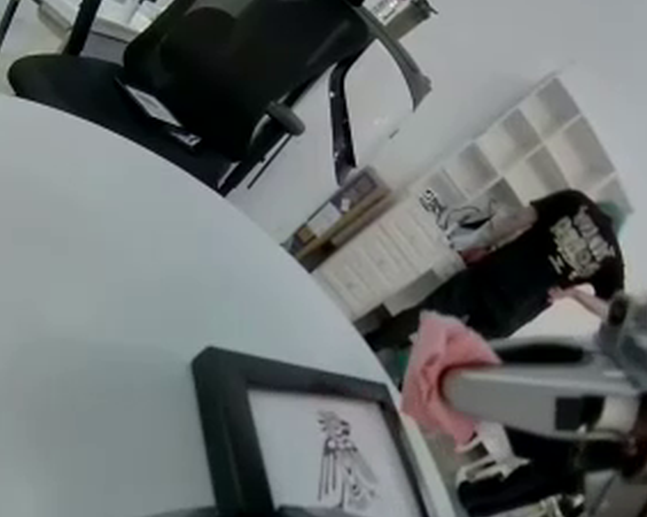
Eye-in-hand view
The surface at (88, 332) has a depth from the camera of 4.0 in.
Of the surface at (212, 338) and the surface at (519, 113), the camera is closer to the surface at (212, 338).
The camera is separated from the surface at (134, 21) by 47.2 in.
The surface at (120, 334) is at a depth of 4.4 in.
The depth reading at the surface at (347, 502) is 5.4 in.
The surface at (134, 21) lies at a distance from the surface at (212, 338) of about 63.7 in.
